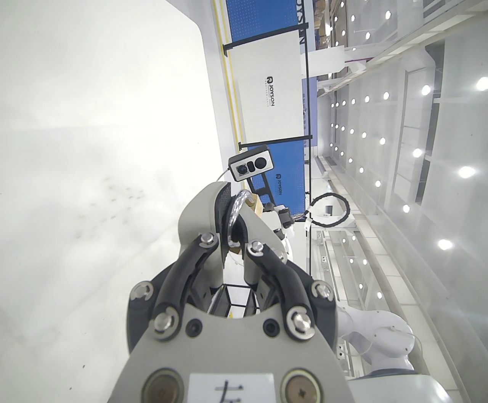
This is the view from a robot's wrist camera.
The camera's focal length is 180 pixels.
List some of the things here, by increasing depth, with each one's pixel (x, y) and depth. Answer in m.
white sign panel: [203, 388]; 0.047 m
black and silver camera: [257, 160]; 0.272 m
blue barrier panel: [247, 18]; 2.305 m
white sign panel: [267, 72]; 2.557 m
blue barrier panel: [286, 181]; 3.152 m
white sign panel: [323, 62]; 4.098 m

